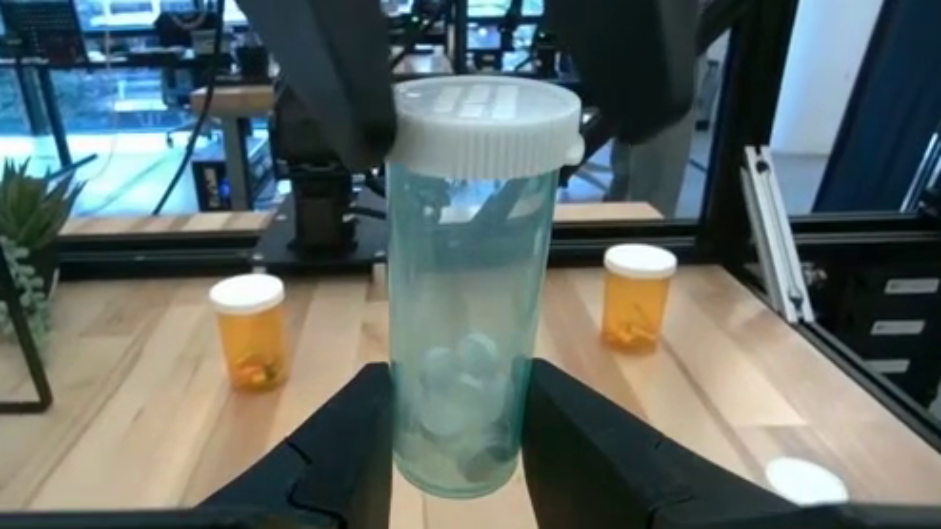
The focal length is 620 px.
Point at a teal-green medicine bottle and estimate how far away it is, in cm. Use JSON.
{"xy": [469, 297], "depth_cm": 8.4}
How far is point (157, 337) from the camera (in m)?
0.47
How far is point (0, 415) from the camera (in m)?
0.38
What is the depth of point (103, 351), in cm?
45.2
